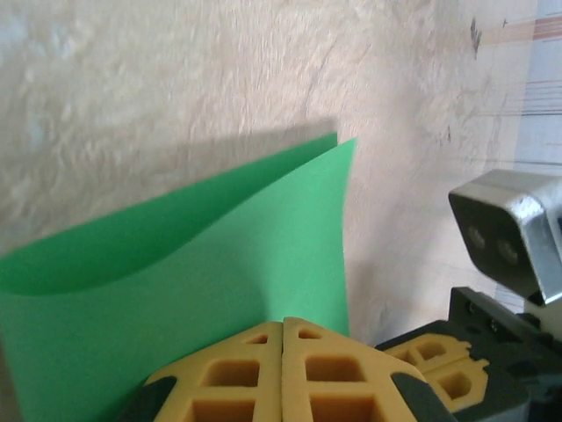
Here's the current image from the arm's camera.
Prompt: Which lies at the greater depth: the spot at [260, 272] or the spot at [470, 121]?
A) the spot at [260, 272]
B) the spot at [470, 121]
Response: B

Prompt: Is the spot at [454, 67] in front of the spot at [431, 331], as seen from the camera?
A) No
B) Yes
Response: A

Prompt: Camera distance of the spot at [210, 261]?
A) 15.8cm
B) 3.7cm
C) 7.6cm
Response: C

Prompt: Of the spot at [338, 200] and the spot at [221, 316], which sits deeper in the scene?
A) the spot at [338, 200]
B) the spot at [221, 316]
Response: A

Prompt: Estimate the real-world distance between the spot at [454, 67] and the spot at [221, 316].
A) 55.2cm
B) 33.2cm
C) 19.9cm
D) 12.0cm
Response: C

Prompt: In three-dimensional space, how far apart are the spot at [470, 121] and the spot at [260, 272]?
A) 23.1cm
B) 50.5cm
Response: A

